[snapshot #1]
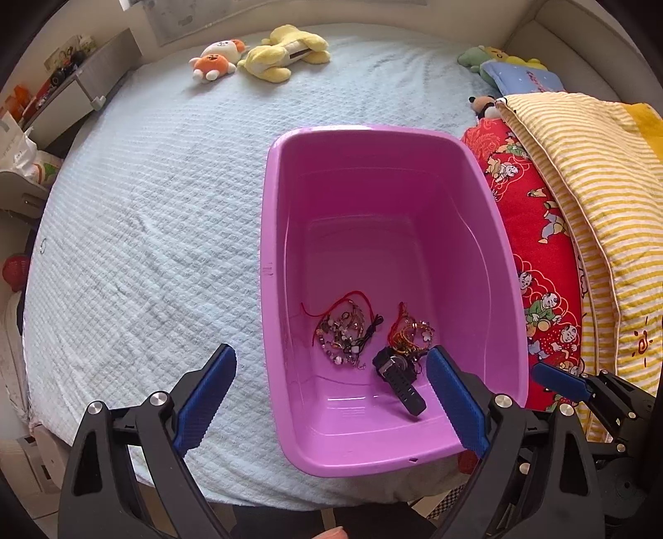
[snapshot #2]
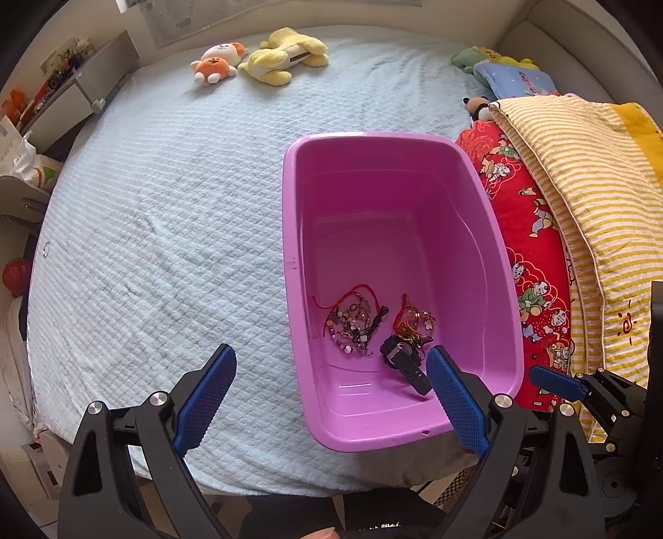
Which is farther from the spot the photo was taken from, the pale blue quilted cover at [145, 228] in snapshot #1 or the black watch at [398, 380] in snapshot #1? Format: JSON {"value": "pale blue quilted cover"}
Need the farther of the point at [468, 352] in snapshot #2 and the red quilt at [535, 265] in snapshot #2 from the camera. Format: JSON {"value": "point at [468, 352] in snapshot #2"}
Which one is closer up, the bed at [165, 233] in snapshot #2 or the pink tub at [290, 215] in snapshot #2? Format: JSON {"value": "pink tub"}
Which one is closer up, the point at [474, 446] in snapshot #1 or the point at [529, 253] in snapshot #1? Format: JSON {"value": "point at [474, 446] in snapshot #1"}
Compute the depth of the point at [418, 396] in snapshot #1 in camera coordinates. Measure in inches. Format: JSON {"value_in": 9.8}
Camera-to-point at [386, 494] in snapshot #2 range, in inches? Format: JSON {"value_in": 12.9}
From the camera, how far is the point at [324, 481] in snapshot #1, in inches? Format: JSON {"value_in": 12.2}
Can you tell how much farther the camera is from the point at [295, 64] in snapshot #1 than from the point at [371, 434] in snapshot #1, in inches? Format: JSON {"value_in": 12.7}
